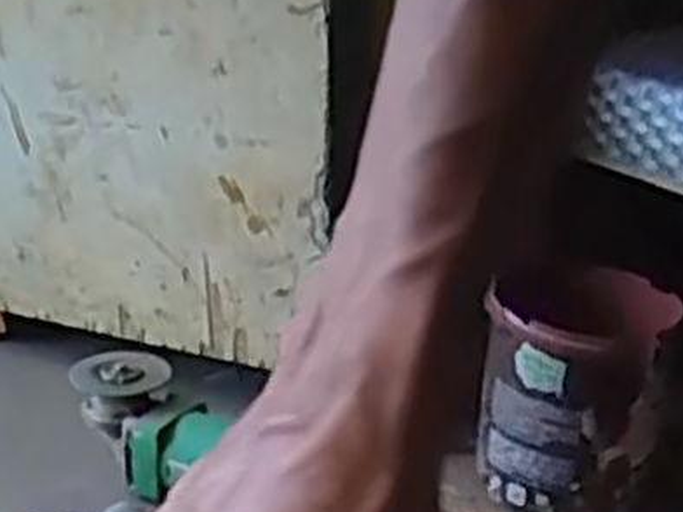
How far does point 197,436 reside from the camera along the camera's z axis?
0.840 meters

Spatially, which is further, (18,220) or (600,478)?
(18,220)

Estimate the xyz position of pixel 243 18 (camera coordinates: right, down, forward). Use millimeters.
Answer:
(-70, -170, 852)

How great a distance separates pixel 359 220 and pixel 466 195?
0.033 metres

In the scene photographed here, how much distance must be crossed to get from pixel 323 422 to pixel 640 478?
0.594m

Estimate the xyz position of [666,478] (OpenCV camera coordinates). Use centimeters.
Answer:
(24.0, 16.4, 87.2)

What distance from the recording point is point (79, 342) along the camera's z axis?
1.030 meters

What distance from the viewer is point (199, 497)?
33.6 cm

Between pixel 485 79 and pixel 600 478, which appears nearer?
pixel 485 79

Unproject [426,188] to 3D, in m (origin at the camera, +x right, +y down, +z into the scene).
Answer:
(0.023, -0.018, 0.325)

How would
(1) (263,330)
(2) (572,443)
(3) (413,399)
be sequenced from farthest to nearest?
1. (1) (263,330)
2. (2) (572,443)
3. (3) (413,399)

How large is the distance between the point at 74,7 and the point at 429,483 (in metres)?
0.679

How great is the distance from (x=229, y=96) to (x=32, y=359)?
1.100 feet

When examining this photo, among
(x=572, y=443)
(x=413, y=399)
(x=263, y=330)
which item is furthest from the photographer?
(x=263, y=330)

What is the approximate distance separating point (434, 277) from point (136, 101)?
2.098ft

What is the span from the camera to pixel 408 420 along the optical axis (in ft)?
1.017

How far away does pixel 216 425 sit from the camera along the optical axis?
849 millimetres

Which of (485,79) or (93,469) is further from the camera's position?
(93,469)

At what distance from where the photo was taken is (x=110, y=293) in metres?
0.990

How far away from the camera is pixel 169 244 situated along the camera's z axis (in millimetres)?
952

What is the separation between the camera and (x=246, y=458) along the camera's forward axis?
32.8 centimetres

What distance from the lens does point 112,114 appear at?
0.929m
